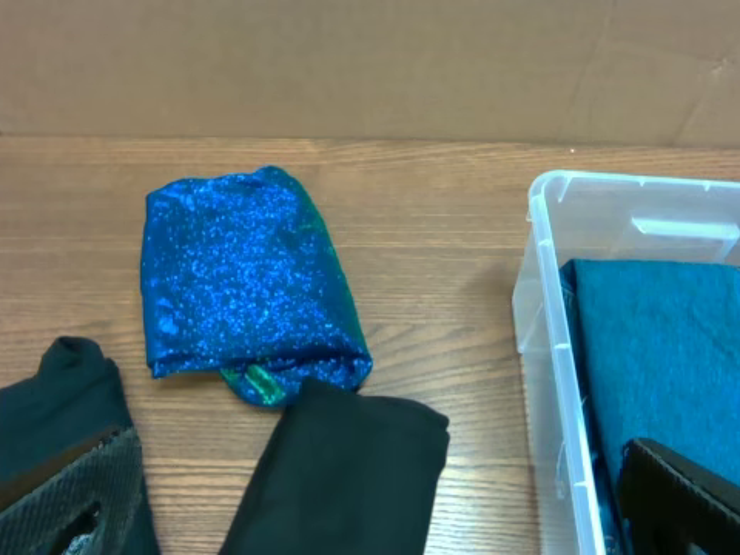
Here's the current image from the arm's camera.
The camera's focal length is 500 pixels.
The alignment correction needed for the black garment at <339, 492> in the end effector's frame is 2.5 cm to the left and 20.1 cm down.
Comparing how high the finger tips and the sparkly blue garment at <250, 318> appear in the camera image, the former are lower.
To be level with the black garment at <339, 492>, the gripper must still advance 16.4 cm.
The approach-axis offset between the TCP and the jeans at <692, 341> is 24.0 cm.
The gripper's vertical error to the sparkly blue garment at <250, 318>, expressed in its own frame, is 13.1 cm down.
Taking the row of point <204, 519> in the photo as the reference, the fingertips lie above it.
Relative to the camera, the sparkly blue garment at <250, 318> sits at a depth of 39.7 cm.
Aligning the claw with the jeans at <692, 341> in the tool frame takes 23.3 cm to the right and 13.1 cm down.
